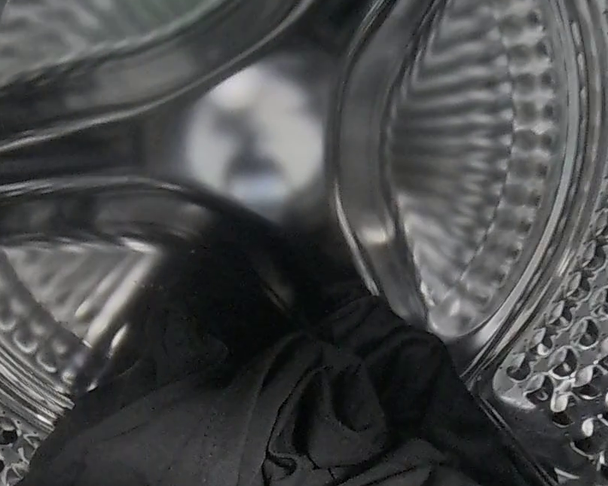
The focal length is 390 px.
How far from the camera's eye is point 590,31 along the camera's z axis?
243 millimetres

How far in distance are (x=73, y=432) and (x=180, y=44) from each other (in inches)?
7.68

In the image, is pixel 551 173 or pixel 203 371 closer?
pixel 203 371

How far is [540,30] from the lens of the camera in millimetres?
266

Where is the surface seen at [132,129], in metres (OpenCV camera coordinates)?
(-0.087, -0.060, 0.201)

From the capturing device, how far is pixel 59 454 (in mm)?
152

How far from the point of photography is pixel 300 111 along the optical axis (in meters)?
0.207

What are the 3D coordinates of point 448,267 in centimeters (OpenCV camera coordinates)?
(11.1, 1.6, 29.3)

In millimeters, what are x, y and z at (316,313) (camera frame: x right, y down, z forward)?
(7, 43, 241)

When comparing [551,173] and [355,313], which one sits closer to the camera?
[355,313]

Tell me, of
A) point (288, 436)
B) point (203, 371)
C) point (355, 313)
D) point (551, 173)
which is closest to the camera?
point (288, 436)

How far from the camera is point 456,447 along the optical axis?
0.173 meters

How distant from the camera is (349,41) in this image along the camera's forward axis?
0.670 feet

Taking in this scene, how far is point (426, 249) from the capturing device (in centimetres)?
27.3

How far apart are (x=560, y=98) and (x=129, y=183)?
1.031 feet

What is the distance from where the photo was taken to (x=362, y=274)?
24.1cm

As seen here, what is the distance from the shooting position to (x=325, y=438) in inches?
5.87

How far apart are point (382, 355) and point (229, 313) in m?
0.093

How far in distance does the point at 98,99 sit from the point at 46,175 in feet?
0.168

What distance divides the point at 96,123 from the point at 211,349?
0.434 feet

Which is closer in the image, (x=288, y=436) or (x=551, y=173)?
(x=288, y=436)

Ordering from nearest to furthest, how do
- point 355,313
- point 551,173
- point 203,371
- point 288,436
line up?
1. point 288,436
2. point 203,371
3. point 355,313
4. point 551,173

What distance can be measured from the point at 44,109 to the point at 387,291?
22.8 centimetres
